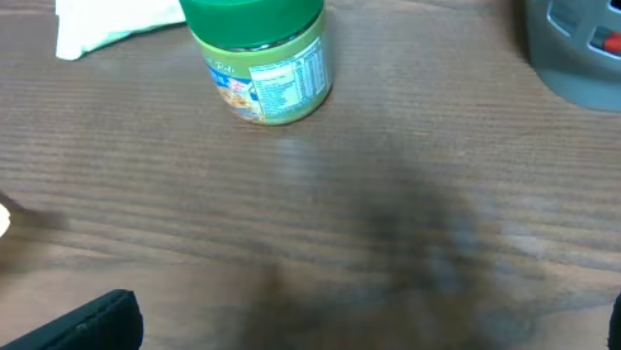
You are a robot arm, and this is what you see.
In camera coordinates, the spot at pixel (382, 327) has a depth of 6.9 inches.
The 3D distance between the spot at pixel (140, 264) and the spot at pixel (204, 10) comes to 4.8 inches.
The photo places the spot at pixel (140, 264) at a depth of 8.1 inches.
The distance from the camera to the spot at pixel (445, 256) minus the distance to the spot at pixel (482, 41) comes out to -2.6 inches.
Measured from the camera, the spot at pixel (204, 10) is 6.9 inches away.
